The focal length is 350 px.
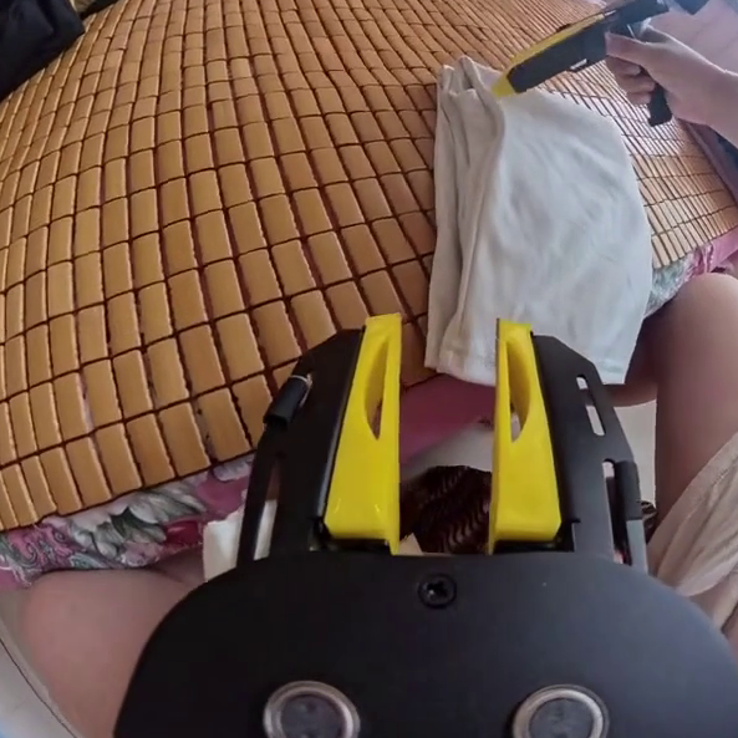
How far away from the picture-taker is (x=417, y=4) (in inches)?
13.71

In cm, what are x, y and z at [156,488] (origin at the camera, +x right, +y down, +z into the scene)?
(-14.0, 7.9, 20.6)

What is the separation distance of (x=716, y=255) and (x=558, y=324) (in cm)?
46.6

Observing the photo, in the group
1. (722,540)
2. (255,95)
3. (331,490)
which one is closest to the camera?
(331,490)

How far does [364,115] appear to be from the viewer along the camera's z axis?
284 millimetres

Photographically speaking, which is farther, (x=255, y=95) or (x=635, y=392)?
(x=635, y=392)

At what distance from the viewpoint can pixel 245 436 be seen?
21.7 centimetres

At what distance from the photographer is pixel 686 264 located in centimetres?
33.5

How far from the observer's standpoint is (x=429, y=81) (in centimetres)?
30.9

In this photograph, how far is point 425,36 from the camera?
0.333 metres

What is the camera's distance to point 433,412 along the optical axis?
0.839 ft

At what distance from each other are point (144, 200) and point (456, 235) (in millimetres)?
257

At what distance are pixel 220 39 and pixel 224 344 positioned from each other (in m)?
0.370

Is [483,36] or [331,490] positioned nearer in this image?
[331,490]

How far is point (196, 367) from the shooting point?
22.1 centimetres

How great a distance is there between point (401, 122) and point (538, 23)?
524 millimetres

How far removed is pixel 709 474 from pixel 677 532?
0.198 ft

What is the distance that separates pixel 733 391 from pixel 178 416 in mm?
482

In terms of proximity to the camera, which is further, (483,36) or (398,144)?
(483,36)

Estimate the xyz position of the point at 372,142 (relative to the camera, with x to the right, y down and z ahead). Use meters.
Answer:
(-0.005, -0.205, 0.280)

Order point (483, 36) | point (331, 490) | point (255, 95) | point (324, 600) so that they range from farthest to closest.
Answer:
point (483, 36) → point (255, 95) → point (331, 490) → point (324, 600)

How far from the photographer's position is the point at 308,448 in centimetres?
8.2

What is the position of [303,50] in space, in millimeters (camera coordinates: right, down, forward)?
(-99, -349, 293)
